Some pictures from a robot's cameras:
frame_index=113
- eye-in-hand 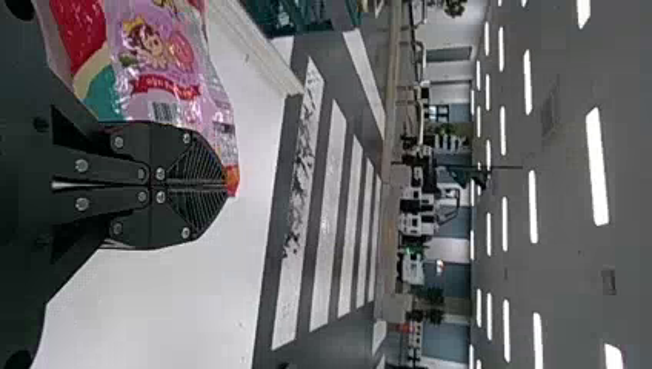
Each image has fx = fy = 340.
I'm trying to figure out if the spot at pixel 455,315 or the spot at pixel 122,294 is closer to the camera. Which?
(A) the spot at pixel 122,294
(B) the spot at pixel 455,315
(A) the spot at pixel 122,294

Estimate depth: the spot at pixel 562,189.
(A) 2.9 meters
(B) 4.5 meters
(B) 4.5 meters

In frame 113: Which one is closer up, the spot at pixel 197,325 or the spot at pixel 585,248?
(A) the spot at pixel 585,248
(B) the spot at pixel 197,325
(B) the spot at pixel 197,325

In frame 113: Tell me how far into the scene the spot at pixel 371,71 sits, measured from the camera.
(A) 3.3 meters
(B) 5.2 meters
(B) 5.2 meters

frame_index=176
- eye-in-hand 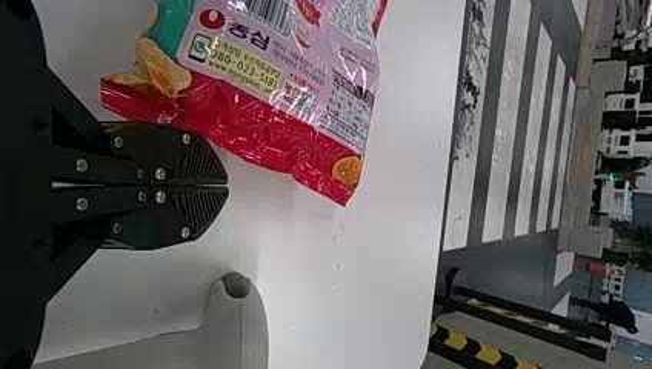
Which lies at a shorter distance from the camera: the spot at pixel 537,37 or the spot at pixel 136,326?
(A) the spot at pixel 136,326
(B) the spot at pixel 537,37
(A) the spot at pixel 136,326

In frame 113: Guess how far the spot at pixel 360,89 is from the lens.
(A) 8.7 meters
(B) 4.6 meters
(B) 4.6 meters

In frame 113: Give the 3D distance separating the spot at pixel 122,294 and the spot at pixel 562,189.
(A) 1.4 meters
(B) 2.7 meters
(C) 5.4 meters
(C) 5.4 meters

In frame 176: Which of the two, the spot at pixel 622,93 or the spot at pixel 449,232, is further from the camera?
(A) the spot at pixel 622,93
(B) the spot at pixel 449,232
(A) the spot at pixel 622,93

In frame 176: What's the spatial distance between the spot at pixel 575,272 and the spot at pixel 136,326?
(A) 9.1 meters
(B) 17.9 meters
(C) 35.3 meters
(A) 9.1 meters

